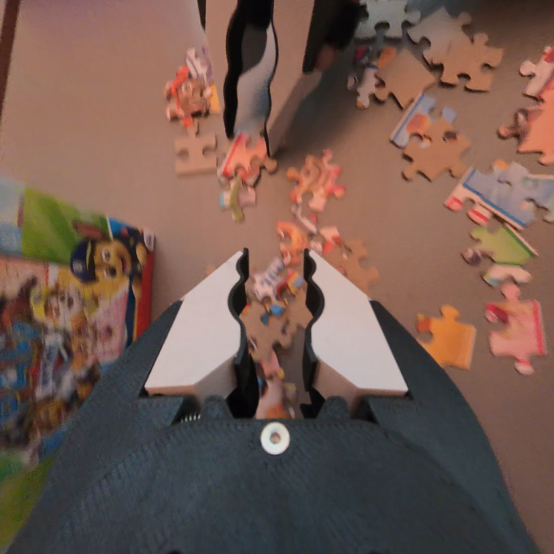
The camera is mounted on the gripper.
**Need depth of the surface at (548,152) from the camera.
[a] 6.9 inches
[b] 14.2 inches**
a

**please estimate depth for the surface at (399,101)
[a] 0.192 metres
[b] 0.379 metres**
a

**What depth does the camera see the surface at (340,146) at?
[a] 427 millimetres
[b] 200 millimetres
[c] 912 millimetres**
b

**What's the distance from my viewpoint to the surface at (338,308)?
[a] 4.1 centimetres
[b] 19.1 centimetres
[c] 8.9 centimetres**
c

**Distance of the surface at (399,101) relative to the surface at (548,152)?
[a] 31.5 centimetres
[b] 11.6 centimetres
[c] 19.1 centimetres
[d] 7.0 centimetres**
b

